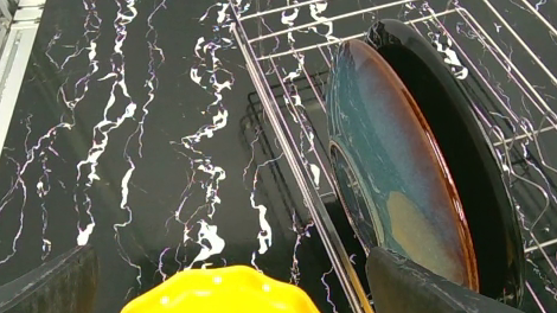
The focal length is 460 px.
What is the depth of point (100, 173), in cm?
49.3
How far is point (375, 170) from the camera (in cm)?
28.2
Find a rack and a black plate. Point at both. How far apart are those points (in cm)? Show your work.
Rack: at (542, 59), depth ~ 54.5 cm
Black plate: at (442, 96), depth ~ 23.7 cm
Offset in the image plane ~ 27.9 cm
Depth offset = 54.5 - 23.7 = 30.8 cm
Distance = sqrt(offset in the image plane**2 + depth offset**2) = sqrt(27.9**2 + 30.8**2) = 41.6 cm
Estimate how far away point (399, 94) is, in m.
0.243
